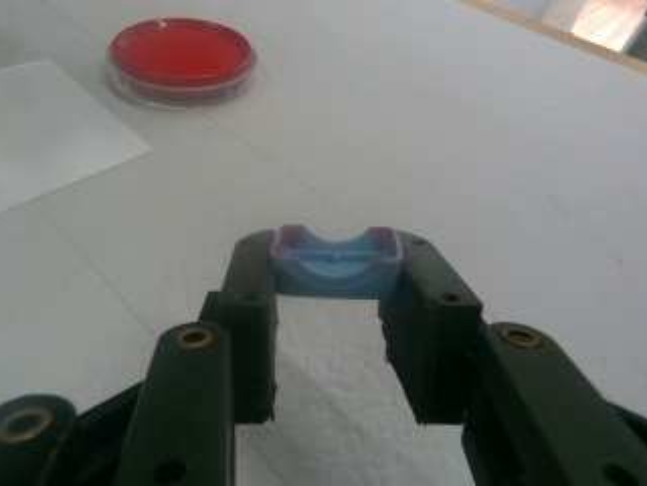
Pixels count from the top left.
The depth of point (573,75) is 32.1 centimeters.
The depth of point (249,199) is 18.4 centimeters.
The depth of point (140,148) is 19.4 centimeters.
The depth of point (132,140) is 19.8 centimeters.
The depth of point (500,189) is 21.7 centimeters.
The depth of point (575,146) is 25.6 centimeters.
